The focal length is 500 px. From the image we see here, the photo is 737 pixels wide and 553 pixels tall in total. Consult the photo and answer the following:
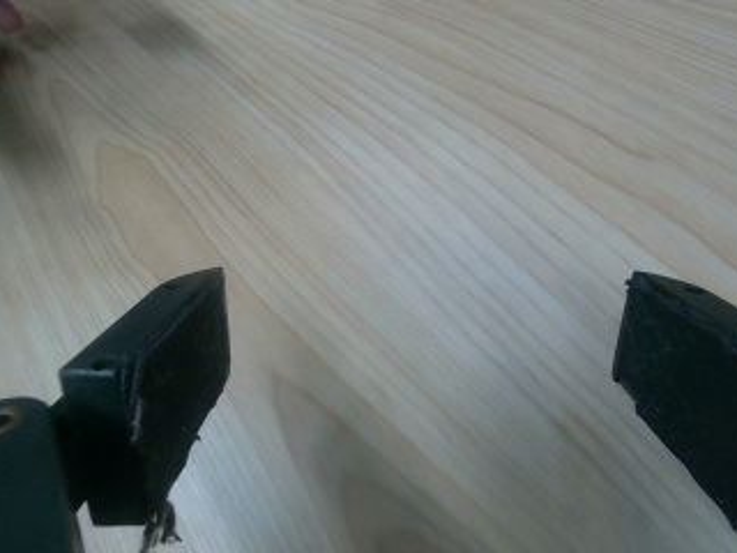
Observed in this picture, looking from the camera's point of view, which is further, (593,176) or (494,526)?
(593,176)

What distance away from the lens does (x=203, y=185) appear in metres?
0.174

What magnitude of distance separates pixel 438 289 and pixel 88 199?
12.9 centimetres

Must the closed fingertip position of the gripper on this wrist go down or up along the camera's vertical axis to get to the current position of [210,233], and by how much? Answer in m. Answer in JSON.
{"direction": "up", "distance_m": 0.020}

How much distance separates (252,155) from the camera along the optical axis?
0.179 metres

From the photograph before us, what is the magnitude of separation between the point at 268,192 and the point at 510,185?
0.079 meters

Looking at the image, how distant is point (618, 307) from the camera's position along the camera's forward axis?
0.130 meters

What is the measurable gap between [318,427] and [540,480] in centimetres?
5.3

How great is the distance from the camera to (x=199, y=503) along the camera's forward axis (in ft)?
0.386

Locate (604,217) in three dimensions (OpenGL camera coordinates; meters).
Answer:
(0.069, 0.017, -0.145)

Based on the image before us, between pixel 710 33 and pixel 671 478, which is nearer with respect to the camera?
pixel 671 478

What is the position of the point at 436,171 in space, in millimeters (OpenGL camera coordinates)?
(22, 34, -163)

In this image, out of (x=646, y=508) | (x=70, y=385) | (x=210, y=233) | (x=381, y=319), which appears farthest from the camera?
(x=210, y=233)

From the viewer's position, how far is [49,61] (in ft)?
0.757

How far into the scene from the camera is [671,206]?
14.4 centimetres

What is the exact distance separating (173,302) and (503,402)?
0.080 m

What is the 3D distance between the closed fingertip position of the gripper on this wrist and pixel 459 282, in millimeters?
32

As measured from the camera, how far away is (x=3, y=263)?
0.548 feet

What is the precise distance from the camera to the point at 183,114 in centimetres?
19.7

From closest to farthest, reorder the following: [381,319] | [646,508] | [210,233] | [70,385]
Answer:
[70,385] < [646,508] < [381,319] < [210,233]

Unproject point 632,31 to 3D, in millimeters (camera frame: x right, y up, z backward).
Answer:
(100, 93, -187)

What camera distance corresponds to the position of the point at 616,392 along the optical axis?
118 millimetres

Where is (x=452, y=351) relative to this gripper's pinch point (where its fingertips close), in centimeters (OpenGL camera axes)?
(1.2, -1.3, -1.7)

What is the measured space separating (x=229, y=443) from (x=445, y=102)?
0.134 meters

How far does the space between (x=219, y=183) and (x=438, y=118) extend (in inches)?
3.14

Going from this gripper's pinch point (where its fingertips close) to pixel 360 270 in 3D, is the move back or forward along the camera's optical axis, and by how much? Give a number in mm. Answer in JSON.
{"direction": "forward", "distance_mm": 34}

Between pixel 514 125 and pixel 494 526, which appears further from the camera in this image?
pixel 514 125
